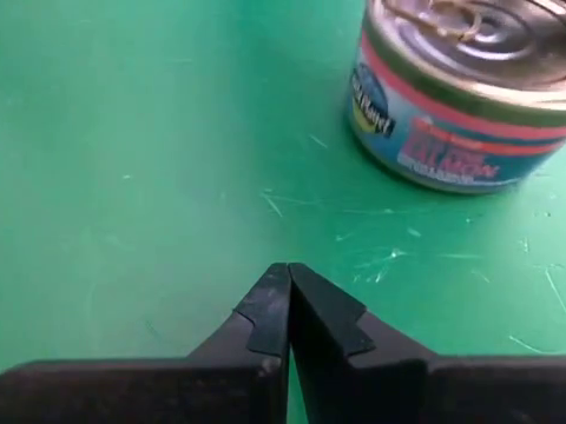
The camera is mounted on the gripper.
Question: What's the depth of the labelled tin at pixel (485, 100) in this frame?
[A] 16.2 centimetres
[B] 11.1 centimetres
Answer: B

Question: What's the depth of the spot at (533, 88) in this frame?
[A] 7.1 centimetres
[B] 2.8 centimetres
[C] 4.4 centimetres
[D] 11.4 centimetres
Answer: D

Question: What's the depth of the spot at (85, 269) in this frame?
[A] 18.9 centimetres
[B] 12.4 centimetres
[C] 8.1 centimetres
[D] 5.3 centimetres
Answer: B

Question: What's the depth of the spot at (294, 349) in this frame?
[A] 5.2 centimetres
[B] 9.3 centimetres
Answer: B

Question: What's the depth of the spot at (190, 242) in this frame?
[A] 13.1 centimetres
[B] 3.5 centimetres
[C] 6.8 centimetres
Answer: A

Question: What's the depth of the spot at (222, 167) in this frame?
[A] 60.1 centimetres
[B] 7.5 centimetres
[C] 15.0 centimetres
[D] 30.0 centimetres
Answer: C

